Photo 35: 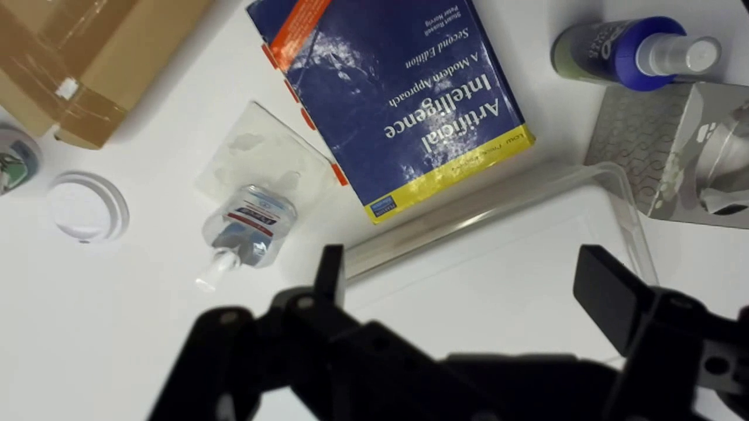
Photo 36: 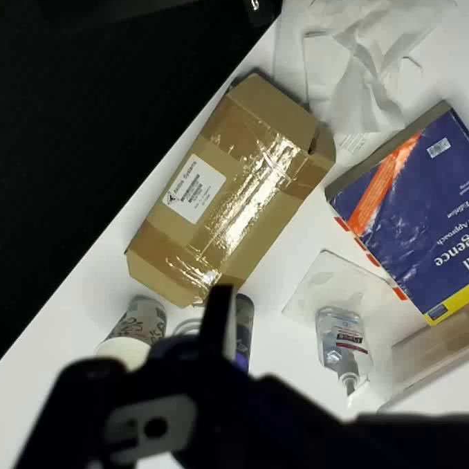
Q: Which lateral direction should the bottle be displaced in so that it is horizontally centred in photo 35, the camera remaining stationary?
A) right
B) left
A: A
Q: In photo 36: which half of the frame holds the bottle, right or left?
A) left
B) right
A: B
